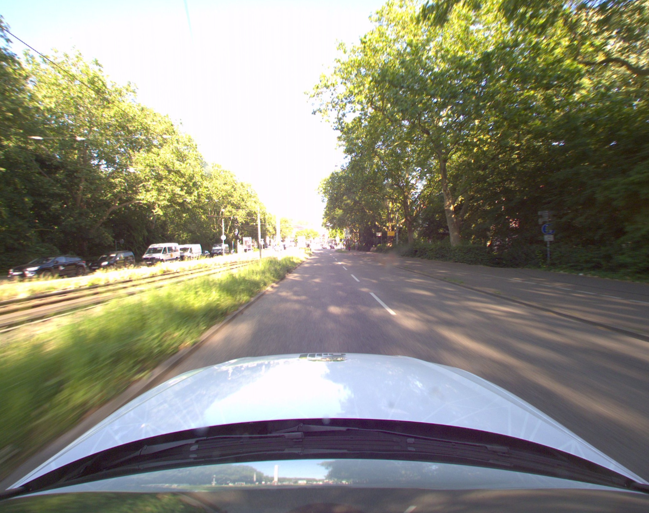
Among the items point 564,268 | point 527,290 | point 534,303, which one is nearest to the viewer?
point 534,303

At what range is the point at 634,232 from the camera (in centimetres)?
995

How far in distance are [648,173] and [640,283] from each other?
135 inches

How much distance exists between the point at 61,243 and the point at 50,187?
684 centimetres

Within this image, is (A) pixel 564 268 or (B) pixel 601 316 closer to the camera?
(B) pixel 601 316

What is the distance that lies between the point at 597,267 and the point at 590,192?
3.50 metres

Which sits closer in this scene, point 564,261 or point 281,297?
point 281,297

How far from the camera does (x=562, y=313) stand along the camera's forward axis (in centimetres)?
636

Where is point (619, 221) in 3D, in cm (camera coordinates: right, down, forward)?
(1173, -140, 1161)

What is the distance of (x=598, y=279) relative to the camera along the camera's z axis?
34.0ft

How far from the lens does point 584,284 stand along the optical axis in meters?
9.31

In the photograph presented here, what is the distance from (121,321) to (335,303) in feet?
16.0

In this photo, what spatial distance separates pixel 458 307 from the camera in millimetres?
7056

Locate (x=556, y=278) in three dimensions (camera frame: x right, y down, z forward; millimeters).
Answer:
(8566, 796, 10836)

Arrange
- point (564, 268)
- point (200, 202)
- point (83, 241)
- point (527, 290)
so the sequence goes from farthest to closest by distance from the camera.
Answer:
point (200, 202)
point (83, 241)
point (564, 268)
point (527, 290)

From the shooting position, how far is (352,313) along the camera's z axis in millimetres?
6420

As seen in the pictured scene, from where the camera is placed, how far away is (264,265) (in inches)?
526

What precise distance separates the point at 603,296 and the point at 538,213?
10637 millimetres

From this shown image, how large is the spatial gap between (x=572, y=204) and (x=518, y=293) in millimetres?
8720

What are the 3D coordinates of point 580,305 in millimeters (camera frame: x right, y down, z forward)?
(5848, 1095, 6723)

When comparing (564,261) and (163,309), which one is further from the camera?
(564,261)

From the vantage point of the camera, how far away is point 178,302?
5.19 metres

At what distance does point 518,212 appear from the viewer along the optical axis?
54.8ft
